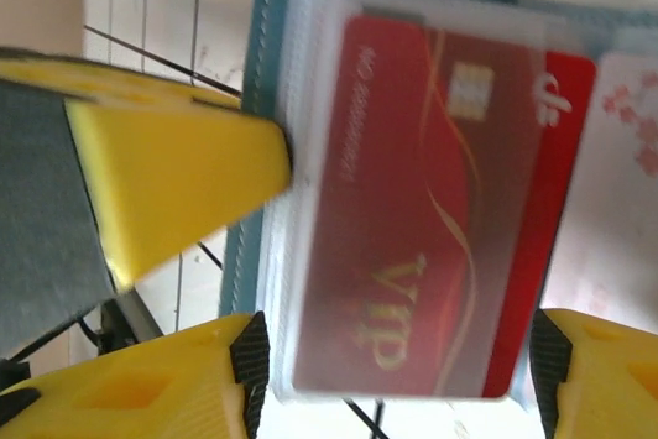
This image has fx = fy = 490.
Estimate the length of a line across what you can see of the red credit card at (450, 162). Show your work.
True size ≈ 8.5 cm
Edges: (412, 395), (472, 36)
Size in the image = √((472 − 412)² + (395 − 36)²) = 364 px
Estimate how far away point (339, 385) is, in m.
0.112
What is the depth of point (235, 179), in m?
0.098
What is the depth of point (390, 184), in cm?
10.3
